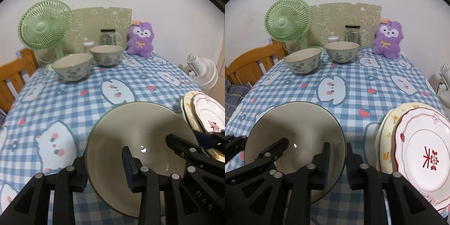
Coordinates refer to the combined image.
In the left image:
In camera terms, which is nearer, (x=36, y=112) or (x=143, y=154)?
(x=143, y=154)

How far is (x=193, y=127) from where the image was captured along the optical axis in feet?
0.47

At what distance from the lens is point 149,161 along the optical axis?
12.9 centimetres

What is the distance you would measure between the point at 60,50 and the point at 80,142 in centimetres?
43.3

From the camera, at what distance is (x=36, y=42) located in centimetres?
24.2

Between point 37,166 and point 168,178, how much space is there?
7.53 inches

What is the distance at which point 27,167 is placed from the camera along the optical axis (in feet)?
0.42

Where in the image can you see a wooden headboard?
(1, 85)

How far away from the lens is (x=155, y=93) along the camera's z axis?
0.27 meters

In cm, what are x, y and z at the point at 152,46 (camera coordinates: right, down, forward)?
(21.6, -35.0, 45.9)

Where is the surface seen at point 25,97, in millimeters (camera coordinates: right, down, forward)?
(-279, -55, 257)

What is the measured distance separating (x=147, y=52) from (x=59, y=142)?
54.8 cm

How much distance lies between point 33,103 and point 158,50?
0.75 metres

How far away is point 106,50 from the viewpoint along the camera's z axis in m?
0.38

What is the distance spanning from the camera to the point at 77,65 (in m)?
0.23

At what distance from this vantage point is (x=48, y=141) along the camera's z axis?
167 millimetres

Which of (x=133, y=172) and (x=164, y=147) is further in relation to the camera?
(x=164, y=147)

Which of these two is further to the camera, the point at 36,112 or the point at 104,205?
the point at 36,112
